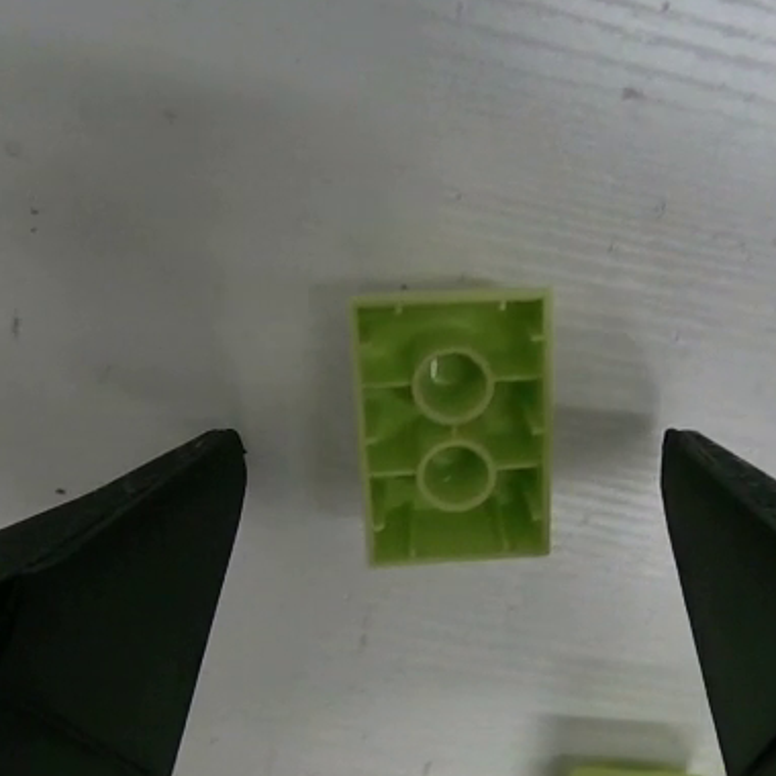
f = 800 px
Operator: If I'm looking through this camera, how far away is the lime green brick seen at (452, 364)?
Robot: About 13.2 centimeters from the camera.
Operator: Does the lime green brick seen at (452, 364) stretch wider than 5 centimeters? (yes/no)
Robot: No
